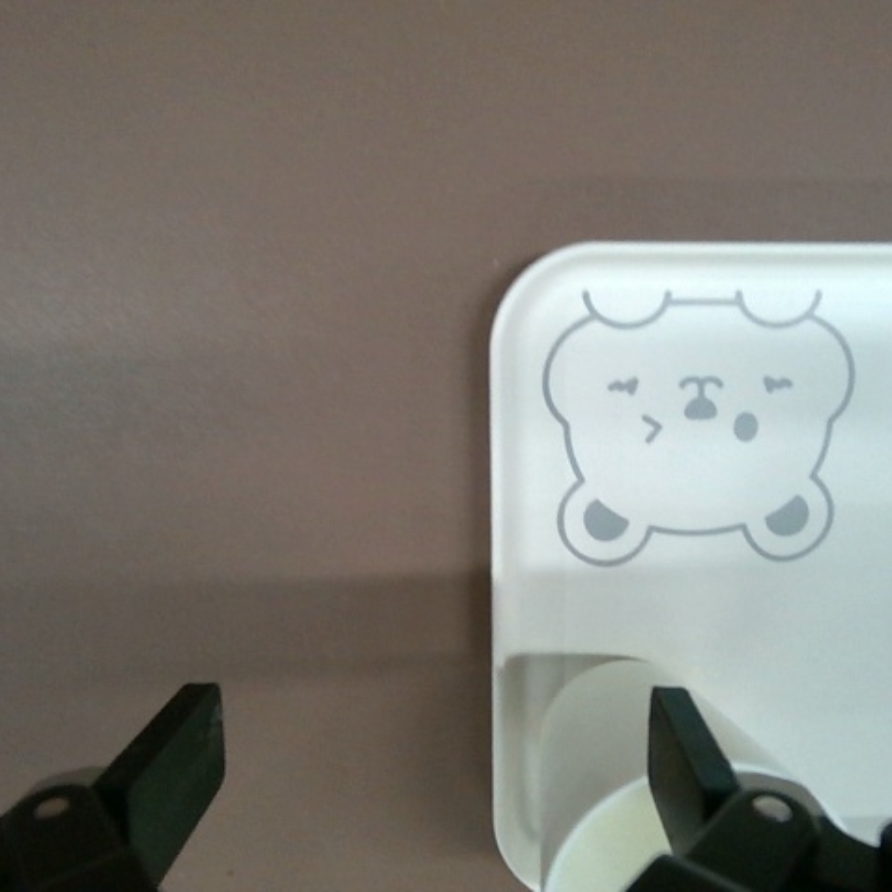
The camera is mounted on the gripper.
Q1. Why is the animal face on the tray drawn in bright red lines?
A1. The lines of the animal face are actually grey, not bright red.

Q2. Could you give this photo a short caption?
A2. Gripper above a bear-print tray

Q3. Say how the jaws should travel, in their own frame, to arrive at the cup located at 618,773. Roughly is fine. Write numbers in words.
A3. Right two inches, down one inch, forward one inch.

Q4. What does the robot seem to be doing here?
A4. It seems to be placing a pale cup-like object on the white tray or picking it up from there.

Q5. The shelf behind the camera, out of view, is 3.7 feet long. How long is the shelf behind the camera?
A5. The shelf behind the camera is 3.7 feet long.

